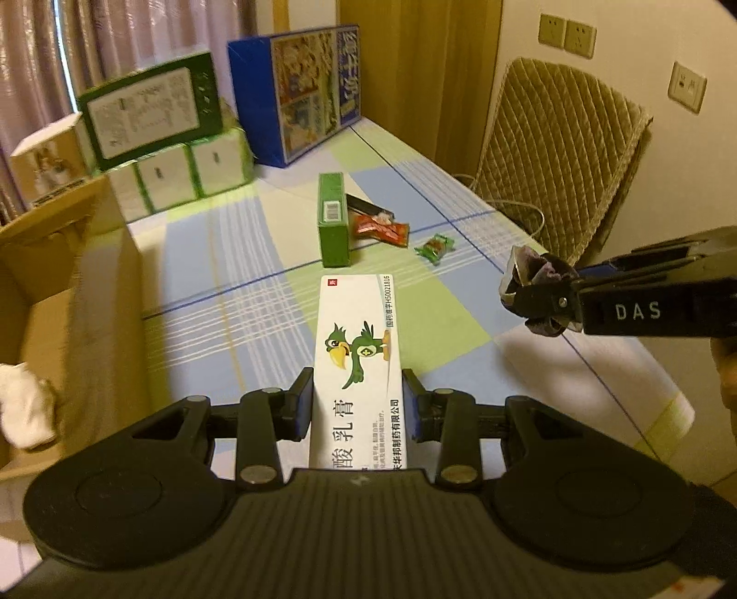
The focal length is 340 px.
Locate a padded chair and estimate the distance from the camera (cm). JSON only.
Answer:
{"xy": [562, 152], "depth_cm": 68.0}

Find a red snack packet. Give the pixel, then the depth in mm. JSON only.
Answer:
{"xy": [380, 228], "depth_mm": 401}

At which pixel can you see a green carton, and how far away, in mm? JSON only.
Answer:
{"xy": [152, 108], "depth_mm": 358}

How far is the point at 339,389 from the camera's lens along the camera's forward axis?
13.8cm

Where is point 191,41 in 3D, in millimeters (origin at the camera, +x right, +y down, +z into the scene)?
(-683, -1019, 1000)

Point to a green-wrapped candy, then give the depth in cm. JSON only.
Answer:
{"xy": [435, 247], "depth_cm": 38.3}

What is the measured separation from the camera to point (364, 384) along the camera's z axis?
0.140 m

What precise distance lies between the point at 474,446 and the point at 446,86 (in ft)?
3.153

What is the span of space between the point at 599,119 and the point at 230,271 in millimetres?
794

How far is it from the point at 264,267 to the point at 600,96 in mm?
776

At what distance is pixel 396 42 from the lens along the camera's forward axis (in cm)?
64.8

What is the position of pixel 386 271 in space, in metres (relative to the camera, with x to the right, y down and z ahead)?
(0.030, -0.022, 0.374)

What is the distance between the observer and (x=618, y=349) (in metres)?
0.289

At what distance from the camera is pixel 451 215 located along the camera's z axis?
0.448 meters

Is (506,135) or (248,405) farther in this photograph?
(506,135)

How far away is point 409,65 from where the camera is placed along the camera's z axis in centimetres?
70.6

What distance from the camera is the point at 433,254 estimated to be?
381 millimetres

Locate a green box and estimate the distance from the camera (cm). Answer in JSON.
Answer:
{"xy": [333, 221], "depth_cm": 34.2}

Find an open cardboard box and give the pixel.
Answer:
[69, 295]

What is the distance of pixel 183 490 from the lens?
50mm

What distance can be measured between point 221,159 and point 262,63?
0.160m

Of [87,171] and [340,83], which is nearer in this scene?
[87,171]

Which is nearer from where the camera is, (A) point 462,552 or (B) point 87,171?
(A) point 462,552
